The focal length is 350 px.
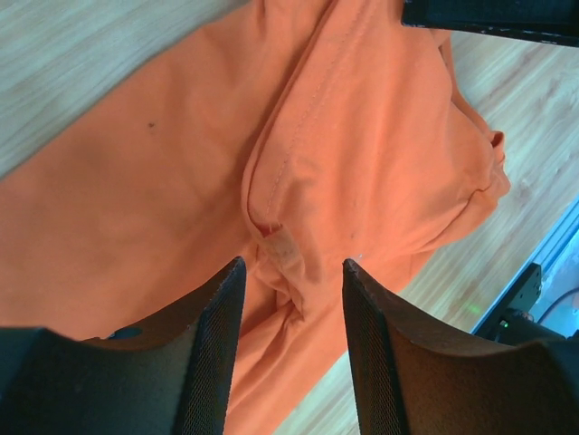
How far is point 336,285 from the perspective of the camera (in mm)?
217

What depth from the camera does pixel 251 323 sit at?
0.203m

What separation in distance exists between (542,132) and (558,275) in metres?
0.279

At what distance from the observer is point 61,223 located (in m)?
0.138

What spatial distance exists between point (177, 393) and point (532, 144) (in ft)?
1.344

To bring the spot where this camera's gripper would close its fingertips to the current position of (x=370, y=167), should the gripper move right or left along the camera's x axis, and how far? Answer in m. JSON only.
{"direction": "right", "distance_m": 0.042}

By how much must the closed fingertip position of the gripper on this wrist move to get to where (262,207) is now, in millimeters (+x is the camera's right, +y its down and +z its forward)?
(-15, -27, 22)

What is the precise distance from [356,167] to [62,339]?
0.167 metres

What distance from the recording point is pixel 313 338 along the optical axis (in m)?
0.220

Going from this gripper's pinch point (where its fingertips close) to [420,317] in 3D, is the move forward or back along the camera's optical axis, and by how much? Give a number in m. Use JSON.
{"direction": "back", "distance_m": 0.061}

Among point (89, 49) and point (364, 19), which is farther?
point (364, 19)

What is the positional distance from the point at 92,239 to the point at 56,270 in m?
0.018

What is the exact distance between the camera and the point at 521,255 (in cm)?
43.4

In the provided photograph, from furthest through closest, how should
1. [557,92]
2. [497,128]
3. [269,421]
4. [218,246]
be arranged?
[557,92], [497,128], [269,421], [218,246]

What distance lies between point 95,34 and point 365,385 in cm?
14.9

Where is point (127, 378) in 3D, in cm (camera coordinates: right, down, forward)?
(-2.3, 2.2, 4.8)

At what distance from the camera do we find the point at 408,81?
0.623 ft

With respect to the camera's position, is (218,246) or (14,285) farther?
(218,246)

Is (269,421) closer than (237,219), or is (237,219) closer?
(237,219)

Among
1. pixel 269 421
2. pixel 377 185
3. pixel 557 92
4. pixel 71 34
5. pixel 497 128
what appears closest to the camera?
pixel 71 34

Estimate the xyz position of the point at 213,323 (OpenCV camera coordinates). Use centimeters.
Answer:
(-2.1, 2.6, 8.9)

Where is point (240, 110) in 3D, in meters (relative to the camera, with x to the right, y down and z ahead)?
(-0.025, -0.049, 0.156)

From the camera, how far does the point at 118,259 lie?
155mm

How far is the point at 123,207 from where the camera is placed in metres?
0.149

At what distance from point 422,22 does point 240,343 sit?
0.611 ft

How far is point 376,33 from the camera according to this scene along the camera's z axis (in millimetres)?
169

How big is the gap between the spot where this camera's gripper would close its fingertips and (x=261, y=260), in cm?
3.9
